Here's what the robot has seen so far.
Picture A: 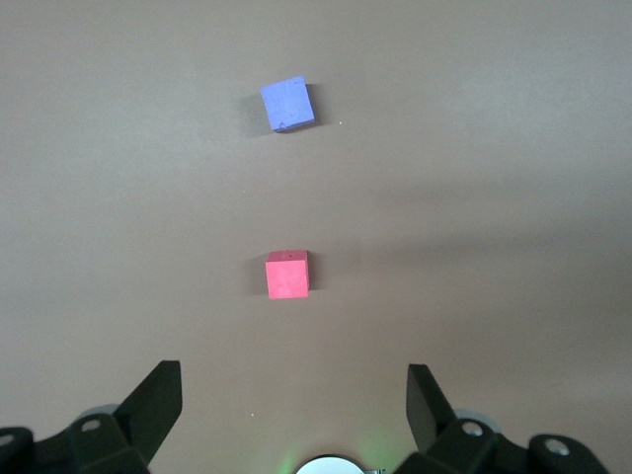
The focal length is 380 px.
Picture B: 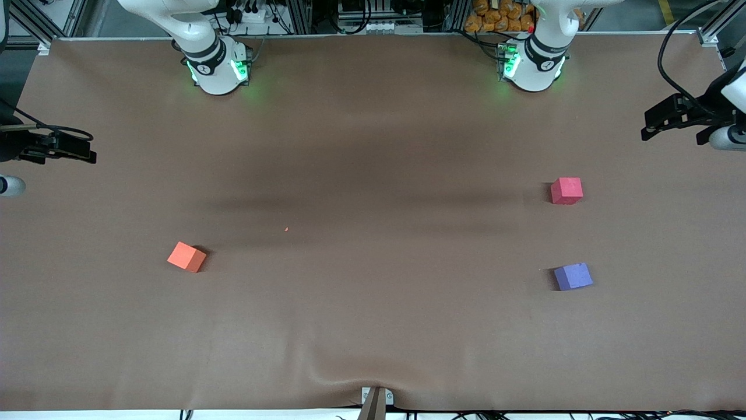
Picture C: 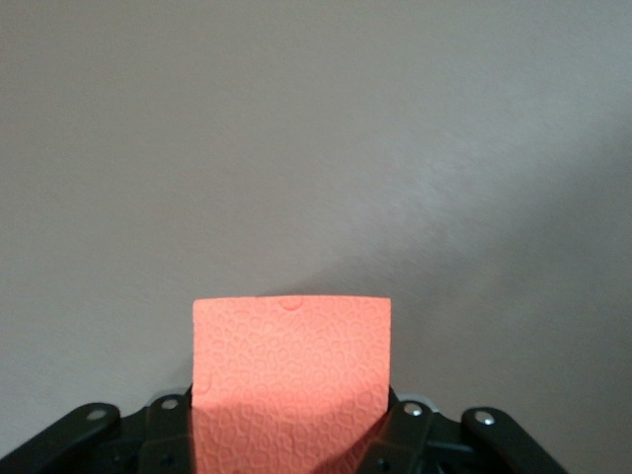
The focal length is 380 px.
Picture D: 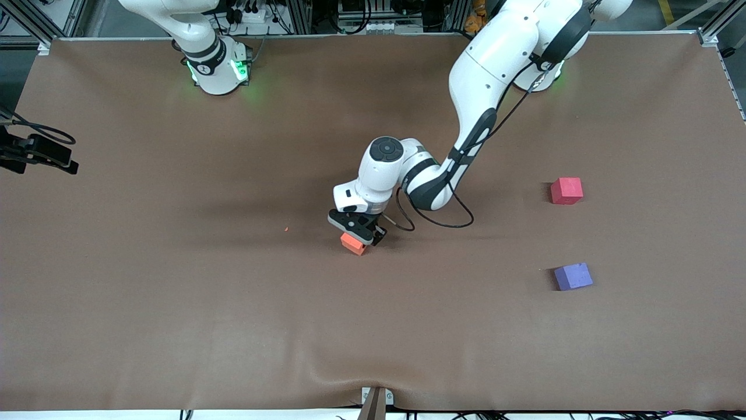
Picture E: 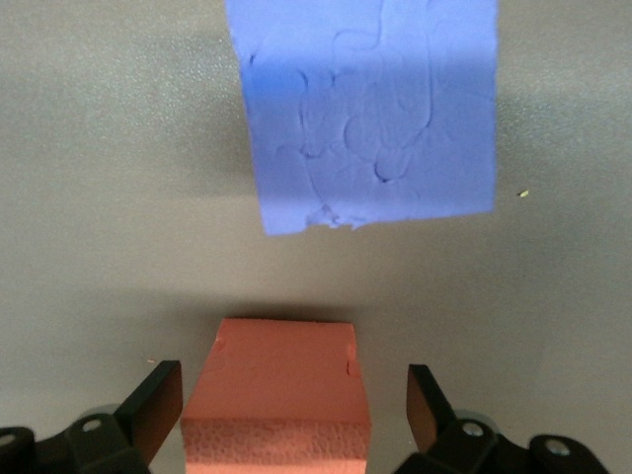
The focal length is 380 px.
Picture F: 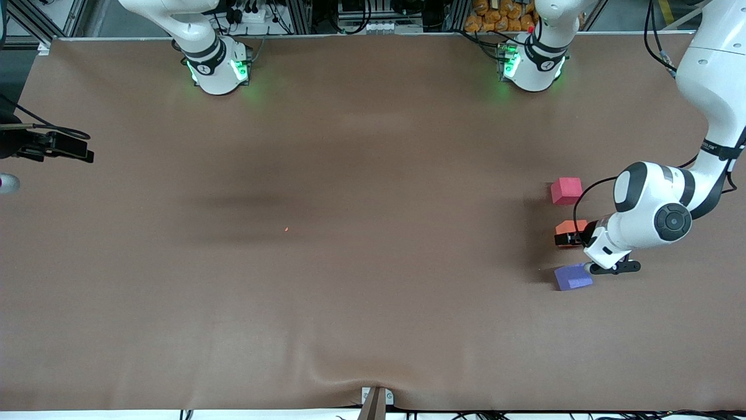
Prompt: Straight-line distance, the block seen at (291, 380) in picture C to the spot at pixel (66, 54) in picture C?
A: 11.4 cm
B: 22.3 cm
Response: B: 22.3 cm

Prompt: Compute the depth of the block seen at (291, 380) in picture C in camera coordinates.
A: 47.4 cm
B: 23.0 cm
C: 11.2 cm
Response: C: 11.2 cm

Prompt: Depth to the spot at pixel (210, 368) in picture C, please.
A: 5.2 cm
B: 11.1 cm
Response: B: 11.1 cm

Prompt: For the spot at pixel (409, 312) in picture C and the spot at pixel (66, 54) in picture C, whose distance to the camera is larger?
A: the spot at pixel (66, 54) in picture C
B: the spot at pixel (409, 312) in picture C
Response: A: the spot at pixel (66, 54) in picture C

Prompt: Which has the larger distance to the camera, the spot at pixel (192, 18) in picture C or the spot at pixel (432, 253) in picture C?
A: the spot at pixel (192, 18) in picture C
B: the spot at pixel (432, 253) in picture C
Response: A: the spot at pixel (192, 18) in picture C

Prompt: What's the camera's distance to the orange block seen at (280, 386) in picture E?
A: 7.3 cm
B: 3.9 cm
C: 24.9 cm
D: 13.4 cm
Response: D: 13.4 cm

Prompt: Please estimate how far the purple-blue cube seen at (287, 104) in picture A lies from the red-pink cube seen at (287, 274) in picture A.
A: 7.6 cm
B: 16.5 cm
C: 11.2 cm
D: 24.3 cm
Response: D: 24.3 cm

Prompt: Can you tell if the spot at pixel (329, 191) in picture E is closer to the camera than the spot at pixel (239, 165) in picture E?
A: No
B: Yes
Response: B: Yes

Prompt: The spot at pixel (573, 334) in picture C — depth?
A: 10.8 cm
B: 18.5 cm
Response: B: 18.5 cm

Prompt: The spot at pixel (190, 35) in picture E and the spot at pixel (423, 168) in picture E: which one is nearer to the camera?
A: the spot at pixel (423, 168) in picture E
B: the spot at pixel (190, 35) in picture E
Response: A: the spot at pixel (423, 168) in picture E

